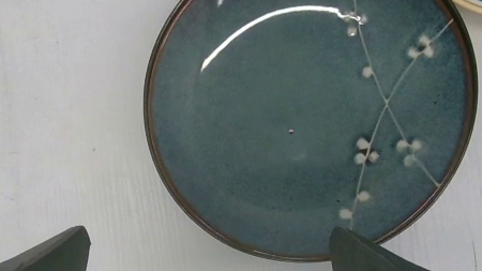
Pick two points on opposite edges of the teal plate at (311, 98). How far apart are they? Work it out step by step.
True size ≈ 21.7 cm
Edges: (151, 149), (470, 43)
Apparent size = √((470 − 151)² + (149 − 43)²) = 336 px
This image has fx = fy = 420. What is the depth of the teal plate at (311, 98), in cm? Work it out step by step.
Depth = focal length × true size / apparent size = 420 × 21.7 / 336 = 27.1 cm
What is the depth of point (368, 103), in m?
0.28
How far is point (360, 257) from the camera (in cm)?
12.0
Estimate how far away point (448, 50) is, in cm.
25.7
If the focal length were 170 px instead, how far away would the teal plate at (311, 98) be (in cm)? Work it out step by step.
Depth = focal length × true size / apparent size = 170 × 21.7 / 336 = 11.0 cm
